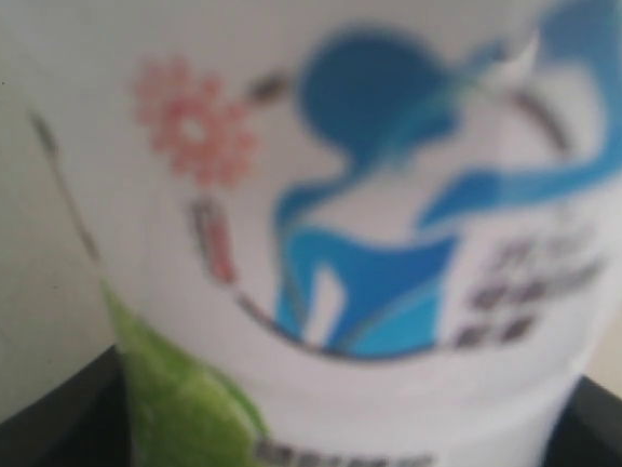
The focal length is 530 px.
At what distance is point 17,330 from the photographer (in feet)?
0.471

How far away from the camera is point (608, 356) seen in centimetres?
18.1

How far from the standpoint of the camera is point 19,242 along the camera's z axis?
161 millimetres

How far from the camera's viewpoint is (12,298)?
0.149m

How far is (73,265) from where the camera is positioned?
0.524 feet

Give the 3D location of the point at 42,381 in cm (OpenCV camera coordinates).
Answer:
(-6.6, 3.6, 13.6)

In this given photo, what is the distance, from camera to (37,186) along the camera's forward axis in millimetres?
176

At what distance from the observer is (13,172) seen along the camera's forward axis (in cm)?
17.8

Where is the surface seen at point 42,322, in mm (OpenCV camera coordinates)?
(-72, 24, 146)

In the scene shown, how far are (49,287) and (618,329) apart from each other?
0.188 m

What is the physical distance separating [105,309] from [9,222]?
0.044m

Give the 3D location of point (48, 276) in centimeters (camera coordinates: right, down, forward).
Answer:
(-7.5, 1.2, 15.6)

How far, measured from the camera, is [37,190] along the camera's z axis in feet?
0.575

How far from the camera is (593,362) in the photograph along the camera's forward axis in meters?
0.178
